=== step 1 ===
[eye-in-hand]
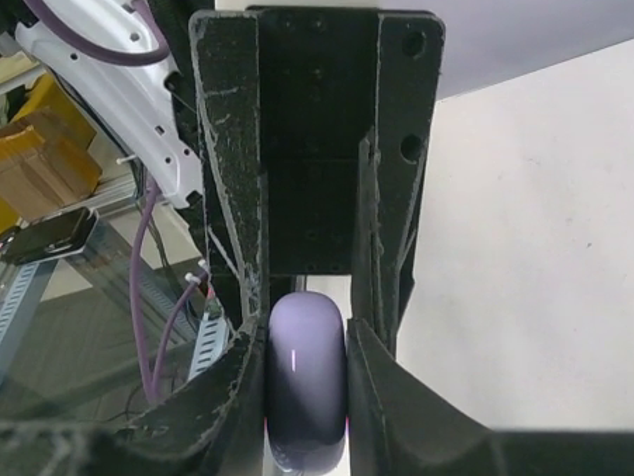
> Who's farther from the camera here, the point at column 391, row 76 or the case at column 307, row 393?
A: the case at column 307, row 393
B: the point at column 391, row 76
B
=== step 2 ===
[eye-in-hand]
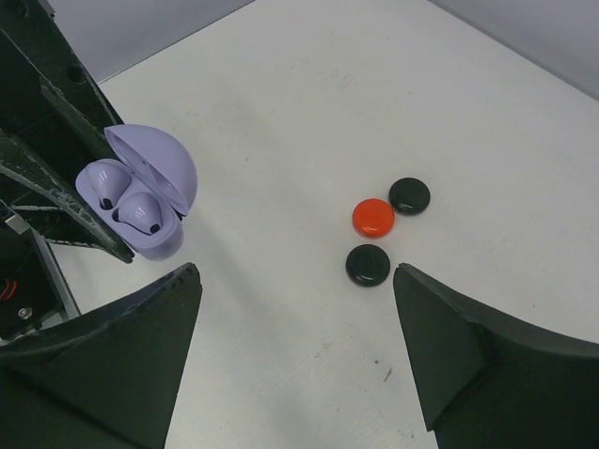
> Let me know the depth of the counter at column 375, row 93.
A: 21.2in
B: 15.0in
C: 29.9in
A
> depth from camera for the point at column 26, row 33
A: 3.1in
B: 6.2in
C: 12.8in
B
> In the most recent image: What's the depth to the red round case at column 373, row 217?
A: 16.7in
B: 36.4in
A
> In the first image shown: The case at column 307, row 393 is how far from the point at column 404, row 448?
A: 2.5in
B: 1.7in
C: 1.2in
A
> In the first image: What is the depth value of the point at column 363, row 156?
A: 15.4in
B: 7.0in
B
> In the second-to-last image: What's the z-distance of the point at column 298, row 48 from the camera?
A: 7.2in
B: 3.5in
A
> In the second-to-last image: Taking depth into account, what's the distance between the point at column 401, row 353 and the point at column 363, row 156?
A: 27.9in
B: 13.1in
B
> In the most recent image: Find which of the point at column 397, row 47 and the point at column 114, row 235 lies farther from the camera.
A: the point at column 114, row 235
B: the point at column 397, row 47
B
